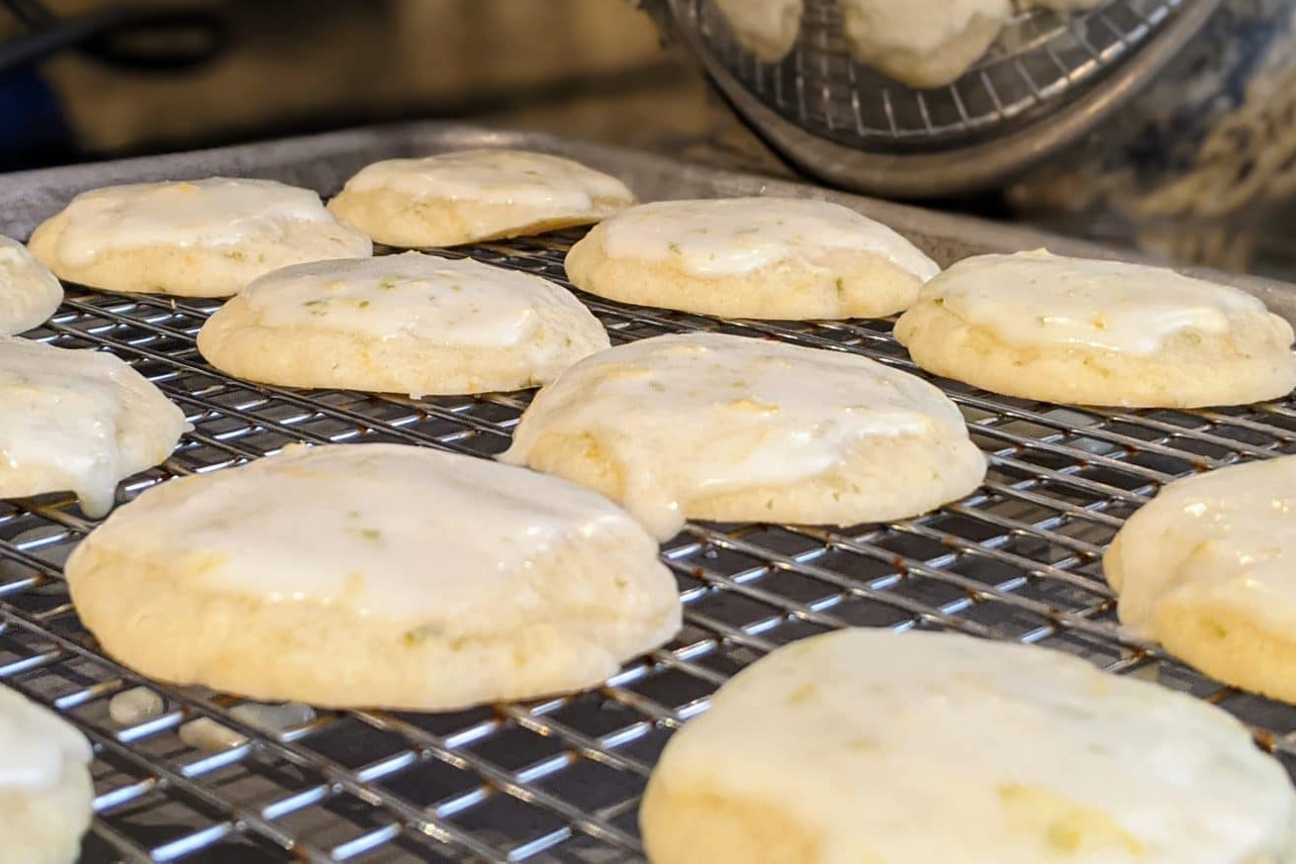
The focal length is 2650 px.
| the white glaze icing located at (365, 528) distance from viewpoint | 30 centimetres |
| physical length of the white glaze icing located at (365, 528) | 6 centimetres |
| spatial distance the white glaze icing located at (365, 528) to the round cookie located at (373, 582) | 1 centimetre |
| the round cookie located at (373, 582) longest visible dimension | 7 centimetres |
